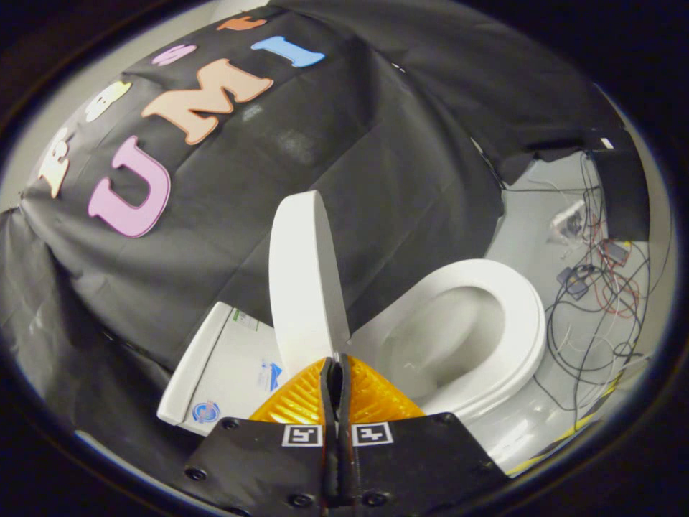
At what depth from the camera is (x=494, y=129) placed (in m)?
0.800

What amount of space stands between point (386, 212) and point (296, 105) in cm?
49.8

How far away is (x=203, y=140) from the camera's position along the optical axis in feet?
1.630

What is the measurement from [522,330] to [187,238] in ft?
2.559

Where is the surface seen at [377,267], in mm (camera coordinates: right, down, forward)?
(106, 33, 756)

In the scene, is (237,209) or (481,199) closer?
(237,209)

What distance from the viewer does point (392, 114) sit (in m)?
0.700

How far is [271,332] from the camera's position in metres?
0.492

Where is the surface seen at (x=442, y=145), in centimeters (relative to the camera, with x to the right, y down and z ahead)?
(38.7, -51.5, 76.9)

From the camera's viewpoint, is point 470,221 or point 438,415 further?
point 470,221

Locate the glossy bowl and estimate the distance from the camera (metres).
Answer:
(448, 337), 0.414 metres

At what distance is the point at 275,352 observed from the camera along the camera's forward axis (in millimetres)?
444

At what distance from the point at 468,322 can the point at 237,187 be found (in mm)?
677

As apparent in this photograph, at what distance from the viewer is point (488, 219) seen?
0.873 meters

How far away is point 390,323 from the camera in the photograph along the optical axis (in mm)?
453

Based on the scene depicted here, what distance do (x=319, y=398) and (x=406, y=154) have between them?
85.5 centimetres

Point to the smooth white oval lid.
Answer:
[303,276]

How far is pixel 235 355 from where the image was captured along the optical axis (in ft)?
1.193

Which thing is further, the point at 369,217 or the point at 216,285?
the point at 369,217
